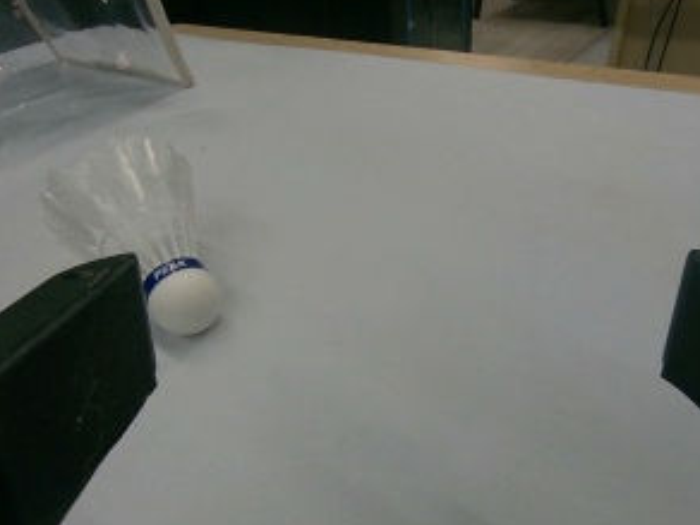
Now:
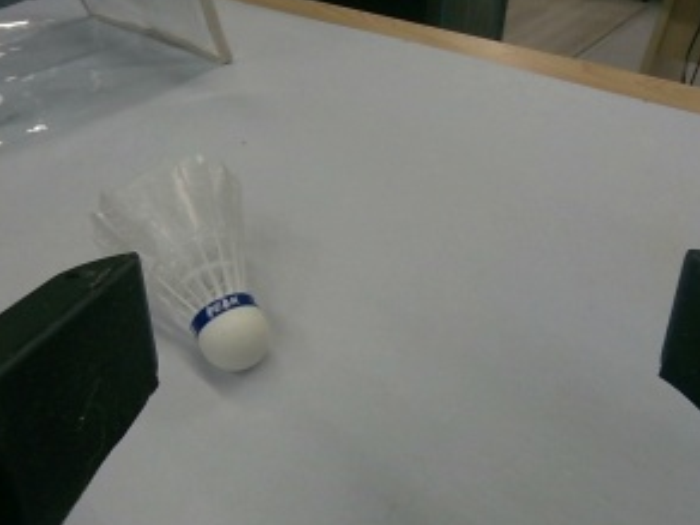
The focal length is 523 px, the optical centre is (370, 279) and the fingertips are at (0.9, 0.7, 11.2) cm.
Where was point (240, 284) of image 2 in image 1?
[190, 251]
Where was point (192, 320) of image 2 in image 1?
[142, 285]
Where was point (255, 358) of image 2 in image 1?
[206, 322]
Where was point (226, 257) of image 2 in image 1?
[174, 227]
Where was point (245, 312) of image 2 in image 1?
[193, 275]
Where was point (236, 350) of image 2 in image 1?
[186, 313]
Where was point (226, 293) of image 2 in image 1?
[173, 257]
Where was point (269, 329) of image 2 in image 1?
[221, 295]
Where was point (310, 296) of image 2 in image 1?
[264, 268]
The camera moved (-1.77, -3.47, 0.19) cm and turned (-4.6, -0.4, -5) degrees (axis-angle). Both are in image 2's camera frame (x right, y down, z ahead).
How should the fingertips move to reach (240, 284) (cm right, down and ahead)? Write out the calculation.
In image 1: (190, 251)
Lens distortion: small
Without the rotation = (190, 251) rotated by (4.6, 0.4, 5) degrees = (197, 193)
Shift in y = 193 − 284 = -91 px
Pixels from centre = 193 − 279 = -86 px
Depth = (focal length × move down − pixels from centre × move ahead) ÷ shift = (523 × (-3.47) − (-86) × 0.19) ÷ (-91) = (-1814.81 − (-16.34)) ÷ (-91) = -1798.47 ÷ (-91) = 19.8 cm
Right of the camera = (x − centre x) × depth ÷ focal length = (240 − 370) × 19.8 ÷ 523 = -4.9 cm
Down from the camera = (y − centre y) × depth ÷ focal length = (284 − 279) × 19.8 ÷ 523 = 0.2 cm
From the fingertips = (right, down, depth) − fingertips = (-4.9, 0.2, 19.8) − (0.9, 0.7, 11.2) = (-5.8, -0.5, 8.6) cm
If I closed now, would that point be between the fingertips? no
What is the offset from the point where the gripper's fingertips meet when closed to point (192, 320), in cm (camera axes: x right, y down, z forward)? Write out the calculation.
In image 1: (142, 285)
Lens distortion: small
Without the rotation = (142, 285) rotated by (4.6, 0.4, 5) degrees = (148, 223)
Shift in y = 223 − 320 = -97 px
Pixels from centre = 223 − 279 = -56 px
Depth = (focal length × move down − pixels from centre × move ahead) ÷ shift = (523 × (-3.47) − (-56) × 0.19) ÷ (-97) = (-1814.81 − (-10.64)) ÷ (-97) = -1804.17 ÷ (-97) = 18.6 cm
Right of the camera = (x − centre x) × depth ÷ focal length = (192 − 370) × 18.6 ÷ 523 = -6.3 cm
Down from the camera = (y − centre y) × depth ÷ focal length = (320 − 279) × 18.6 ÷ 523 = 1.5 cm
From the fingertips = (right, down, depth) − fingertips = (-6.3, 1.5, 18.6) − (0.9, 0.7, 11.2) = (-7.2, 0.8, 7.4) cm
If I closed now, would that point be between the fingertips? no
